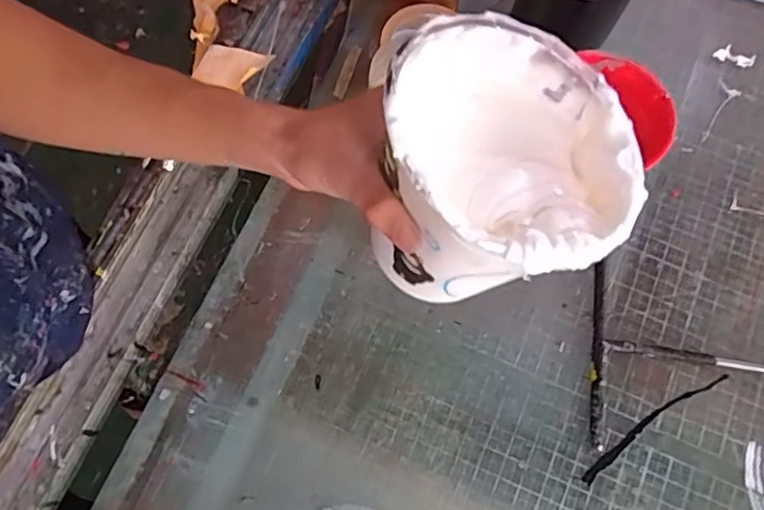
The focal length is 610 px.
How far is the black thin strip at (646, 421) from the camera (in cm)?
56.7
